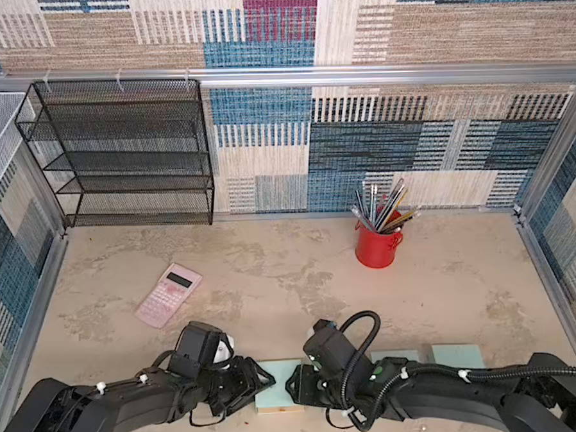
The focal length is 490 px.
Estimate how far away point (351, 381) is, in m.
0.70
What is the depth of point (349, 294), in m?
1.08
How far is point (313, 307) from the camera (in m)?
1.06
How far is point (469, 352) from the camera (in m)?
0.95
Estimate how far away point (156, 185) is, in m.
1.18
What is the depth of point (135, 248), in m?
1.18
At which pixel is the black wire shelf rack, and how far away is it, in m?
(113, 148), 1.101 m
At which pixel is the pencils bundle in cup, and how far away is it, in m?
(383, 215), 1.090 m
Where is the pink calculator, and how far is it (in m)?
(177, 284), 1.081 m
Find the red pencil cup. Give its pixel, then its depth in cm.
(375, 250), 111.2 cm
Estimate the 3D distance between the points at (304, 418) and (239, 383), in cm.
16.2
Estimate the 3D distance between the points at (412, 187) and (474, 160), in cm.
15.3
